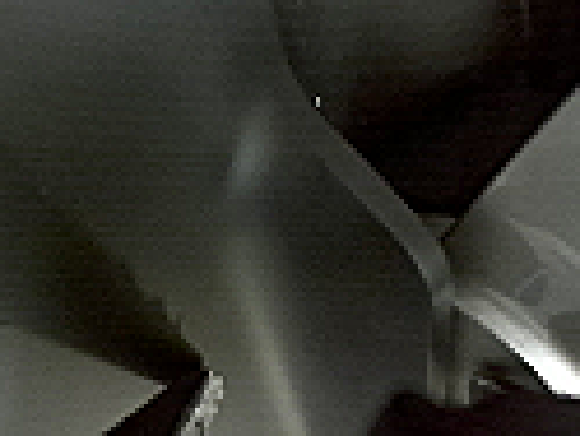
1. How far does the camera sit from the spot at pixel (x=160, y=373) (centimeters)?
11.4 cm
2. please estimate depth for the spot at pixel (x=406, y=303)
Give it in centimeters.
11.5 cm
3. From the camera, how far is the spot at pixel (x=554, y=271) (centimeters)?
11.6 cm
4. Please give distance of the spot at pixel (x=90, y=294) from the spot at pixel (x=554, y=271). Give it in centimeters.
12.1 cm
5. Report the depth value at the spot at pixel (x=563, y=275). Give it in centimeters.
11.5 cm
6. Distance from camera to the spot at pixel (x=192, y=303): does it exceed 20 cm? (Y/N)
N
